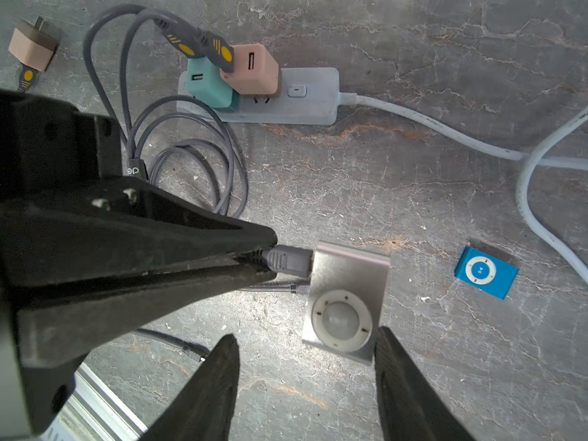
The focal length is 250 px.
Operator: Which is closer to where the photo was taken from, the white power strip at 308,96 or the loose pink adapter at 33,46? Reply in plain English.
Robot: Looking at the white power strip at 308,96 and the loose pink adapter at 33,46, what sits nearer the lens is the white power strip.
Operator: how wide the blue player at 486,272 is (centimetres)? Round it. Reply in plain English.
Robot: In reality, the blue player at 486,272 is 3 centimetres wide.
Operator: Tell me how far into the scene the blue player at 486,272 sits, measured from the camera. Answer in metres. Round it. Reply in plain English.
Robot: In this image, the depth of the blue player at 486,272 is roughly 0.21 metres.
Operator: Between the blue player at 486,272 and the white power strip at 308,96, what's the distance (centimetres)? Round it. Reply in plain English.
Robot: Measured in 3D, the distance from the blue player at 486,272 to the white power strip at 308,96 is 21 centimetres.
